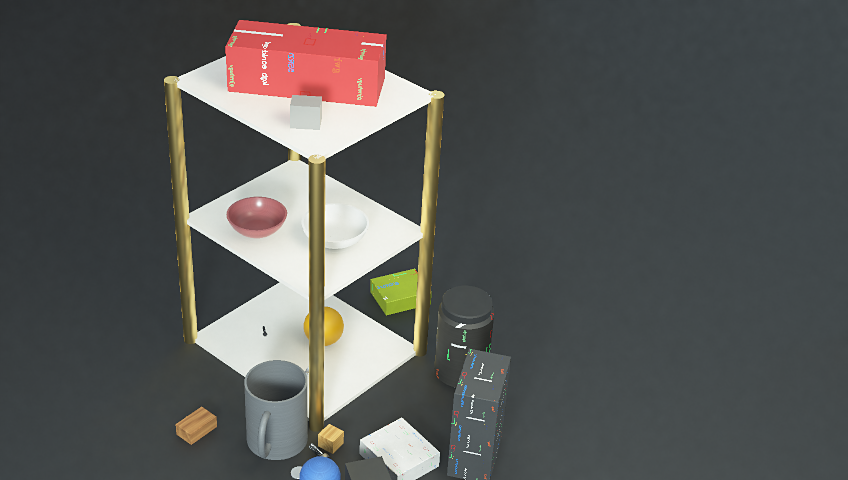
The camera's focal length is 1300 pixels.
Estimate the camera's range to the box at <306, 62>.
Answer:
171 cm
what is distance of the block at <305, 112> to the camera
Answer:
166 cm
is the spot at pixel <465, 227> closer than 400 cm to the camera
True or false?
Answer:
true
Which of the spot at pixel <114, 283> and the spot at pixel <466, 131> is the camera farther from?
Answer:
the spot at pixel <466, 131>
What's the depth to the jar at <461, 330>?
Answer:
190 cm
